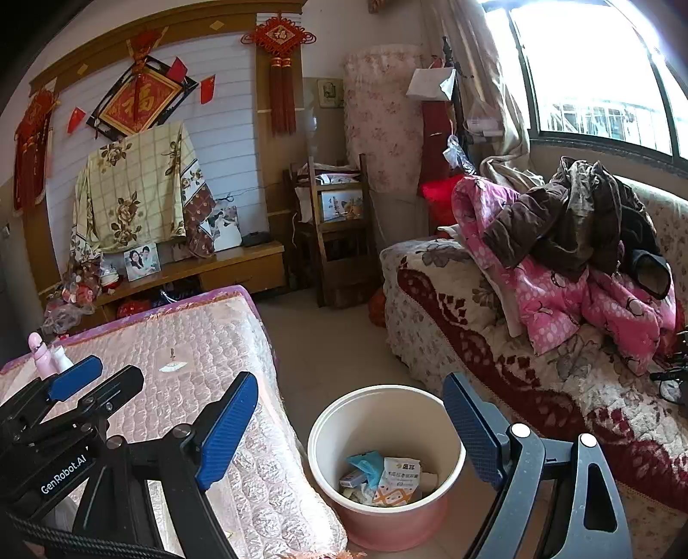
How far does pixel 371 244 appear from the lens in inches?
62.72

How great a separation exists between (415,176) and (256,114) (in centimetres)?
116.9

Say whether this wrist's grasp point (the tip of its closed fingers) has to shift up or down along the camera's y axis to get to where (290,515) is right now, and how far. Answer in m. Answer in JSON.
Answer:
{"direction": "down", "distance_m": 0.188}

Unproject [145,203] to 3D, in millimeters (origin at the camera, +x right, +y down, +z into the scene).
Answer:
(-1249, -634, 1207)

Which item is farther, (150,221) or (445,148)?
(150,221)

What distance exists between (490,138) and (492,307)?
110.1cm

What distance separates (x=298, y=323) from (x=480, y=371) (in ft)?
3.638

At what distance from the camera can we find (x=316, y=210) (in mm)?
1404

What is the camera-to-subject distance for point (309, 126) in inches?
62.76

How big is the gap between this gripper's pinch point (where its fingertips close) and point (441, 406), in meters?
0.380

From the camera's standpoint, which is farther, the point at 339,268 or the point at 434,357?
the point at 339,268

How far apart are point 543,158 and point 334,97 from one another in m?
1.533

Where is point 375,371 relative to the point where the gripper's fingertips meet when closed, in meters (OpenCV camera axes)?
(0.120, 0.239, 0.948)

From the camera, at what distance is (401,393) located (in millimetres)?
491

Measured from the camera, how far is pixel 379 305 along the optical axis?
138.5 cm

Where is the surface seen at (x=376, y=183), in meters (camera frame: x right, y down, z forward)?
(0.190, -0.770, 1.555)

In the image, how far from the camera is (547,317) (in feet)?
1.480

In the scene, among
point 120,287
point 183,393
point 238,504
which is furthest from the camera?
point 120,287

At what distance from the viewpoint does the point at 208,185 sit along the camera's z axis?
1464 mm

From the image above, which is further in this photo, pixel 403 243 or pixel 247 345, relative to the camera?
pixel 403 243

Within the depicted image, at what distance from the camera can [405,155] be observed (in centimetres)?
143.6

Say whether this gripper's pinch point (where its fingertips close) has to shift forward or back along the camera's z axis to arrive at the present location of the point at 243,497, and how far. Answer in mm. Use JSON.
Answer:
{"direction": "forward", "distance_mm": 99}

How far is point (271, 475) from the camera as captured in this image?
0.854 feet

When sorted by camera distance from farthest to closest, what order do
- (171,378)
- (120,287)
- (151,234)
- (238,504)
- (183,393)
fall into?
(151,234) > (120,287) > (171,378) > (183,393) > (238,504)

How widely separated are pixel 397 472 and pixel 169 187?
5.865 feet

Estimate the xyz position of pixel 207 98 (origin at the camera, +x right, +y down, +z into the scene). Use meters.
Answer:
(-0.905, -1.347, 1.156)

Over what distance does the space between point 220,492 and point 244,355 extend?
0.295m
